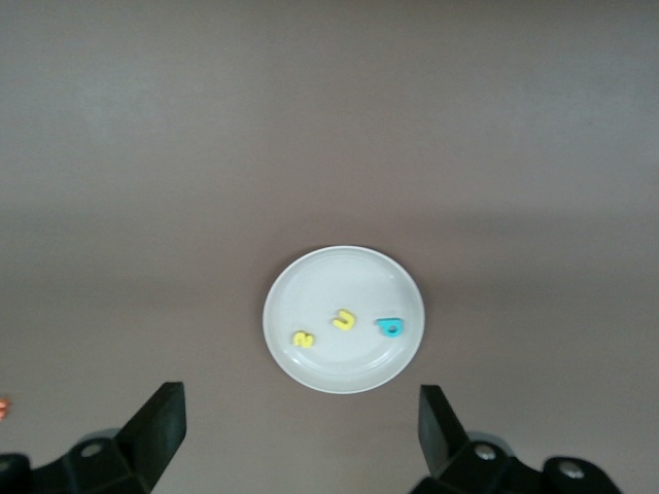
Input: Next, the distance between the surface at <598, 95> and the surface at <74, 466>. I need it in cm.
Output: Around 56.2 cm.
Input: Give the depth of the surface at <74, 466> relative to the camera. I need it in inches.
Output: Approximately 3.9 in.
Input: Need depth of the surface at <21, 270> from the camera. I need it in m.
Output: Close to 0.496 m.
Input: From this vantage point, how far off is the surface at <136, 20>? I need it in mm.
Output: Around 429 mm.
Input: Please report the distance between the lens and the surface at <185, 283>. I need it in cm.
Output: The surface at <185, 283> sits about 50.3 cm away.
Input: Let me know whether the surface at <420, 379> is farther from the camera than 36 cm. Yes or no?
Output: Yes.
